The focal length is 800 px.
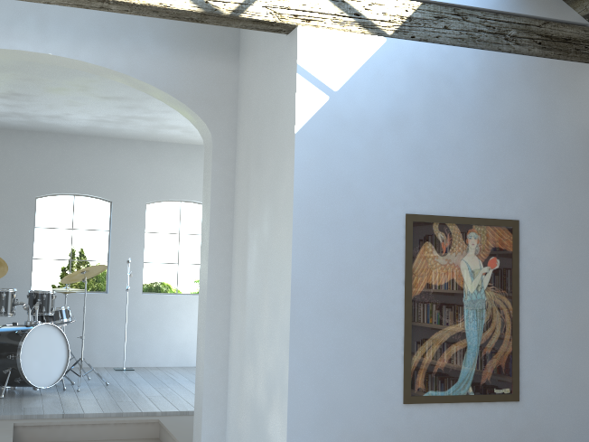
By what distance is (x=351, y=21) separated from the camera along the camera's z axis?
450 centimetres

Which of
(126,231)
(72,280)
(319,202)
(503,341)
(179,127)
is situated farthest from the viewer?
(126,231)

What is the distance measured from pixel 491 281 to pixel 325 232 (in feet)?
3.48

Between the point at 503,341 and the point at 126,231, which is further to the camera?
the point at 126,231

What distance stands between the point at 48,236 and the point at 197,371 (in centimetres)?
526

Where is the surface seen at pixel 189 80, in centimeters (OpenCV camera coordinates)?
(-72, -96, 546)

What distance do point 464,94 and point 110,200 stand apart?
21.6 ft

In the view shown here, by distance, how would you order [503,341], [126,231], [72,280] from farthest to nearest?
[126,231] → [72,280] → [503,341]

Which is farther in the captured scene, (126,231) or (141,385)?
(126,231)

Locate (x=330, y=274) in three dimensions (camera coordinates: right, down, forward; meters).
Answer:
(0.19, 0.29, 4.35)

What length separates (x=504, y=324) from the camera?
468cm

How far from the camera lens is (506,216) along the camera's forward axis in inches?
186

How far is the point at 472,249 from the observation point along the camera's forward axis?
183 inches

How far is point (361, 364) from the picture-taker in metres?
4.38

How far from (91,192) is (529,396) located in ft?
22.8

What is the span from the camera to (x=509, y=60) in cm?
480

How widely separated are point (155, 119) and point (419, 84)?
5037 mm

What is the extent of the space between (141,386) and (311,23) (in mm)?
5318

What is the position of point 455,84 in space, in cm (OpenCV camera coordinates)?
(94, -80, 467)

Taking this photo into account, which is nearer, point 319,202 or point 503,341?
point 319,202

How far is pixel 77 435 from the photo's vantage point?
21.8ft

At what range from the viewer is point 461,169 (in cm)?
465

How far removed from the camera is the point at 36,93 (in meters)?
7.87
